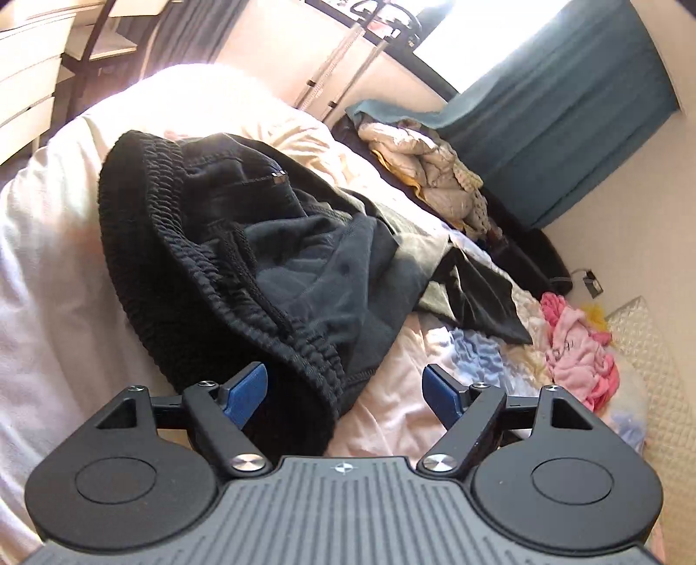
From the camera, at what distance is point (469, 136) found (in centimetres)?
162.3

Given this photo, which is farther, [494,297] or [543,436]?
[494,297]

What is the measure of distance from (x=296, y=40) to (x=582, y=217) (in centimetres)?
209.6

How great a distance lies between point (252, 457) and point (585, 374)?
1130mm

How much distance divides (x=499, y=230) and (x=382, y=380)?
6.350 feet

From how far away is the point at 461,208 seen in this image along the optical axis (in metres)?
1.402

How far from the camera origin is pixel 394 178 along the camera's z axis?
1.337 m

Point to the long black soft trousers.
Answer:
(304,270)

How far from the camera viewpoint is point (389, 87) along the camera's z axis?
151.7 cm

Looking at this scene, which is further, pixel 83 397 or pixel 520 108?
pixel 520 108

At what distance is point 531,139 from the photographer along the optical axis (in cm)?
155.6

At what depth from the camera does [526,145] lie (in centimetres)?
158.8

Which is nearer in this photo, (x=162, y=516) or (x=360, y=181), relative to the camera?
(x=162, y=516)

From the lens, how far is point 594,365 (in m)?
0.884

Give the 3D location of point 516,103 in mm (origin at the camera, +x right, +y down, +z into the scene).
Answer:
(967, -1051, 1418)

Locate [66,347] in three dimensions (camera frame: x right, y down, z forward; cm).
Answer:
(-19.9, 4.1, 16.7)

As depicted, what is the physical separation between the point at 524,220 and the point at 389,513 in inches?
95.61

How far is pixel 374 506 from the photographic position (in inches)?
1.87
